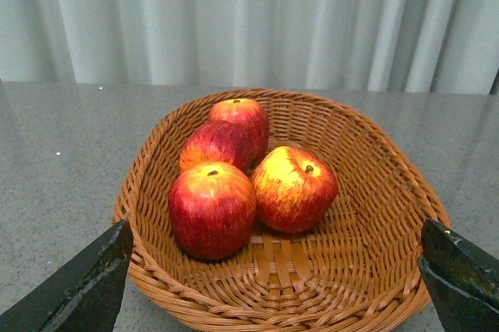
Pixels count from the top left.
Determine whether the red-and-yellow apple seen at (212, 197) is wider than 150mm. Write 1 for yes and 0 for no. 0
